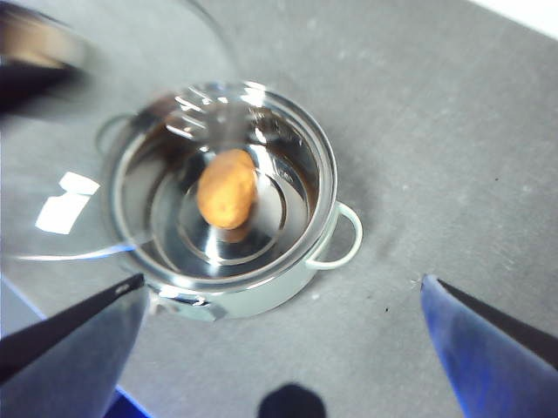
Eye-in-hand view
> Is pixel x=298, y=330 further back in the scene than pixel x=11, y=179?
No
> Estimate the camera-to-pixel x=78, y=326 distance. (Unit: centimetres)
Approximately 9.1 centimetres
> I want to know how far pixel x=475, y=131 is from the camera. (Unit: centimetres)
Approximately 56.5 centimetres
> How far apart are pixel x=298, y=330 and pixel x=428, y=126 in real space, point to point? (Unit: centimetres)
Approximately 34.2 centimetres
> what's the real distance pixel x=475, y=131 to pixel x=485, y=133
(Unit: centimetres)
Approximately 1.3 centimetres
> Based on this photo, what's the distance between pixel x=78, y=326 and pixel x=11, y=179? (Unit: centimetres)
Approximately 57.6 centimetres
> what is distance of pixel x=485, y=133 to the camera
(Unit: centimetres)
Approximately 56.3 centimetres
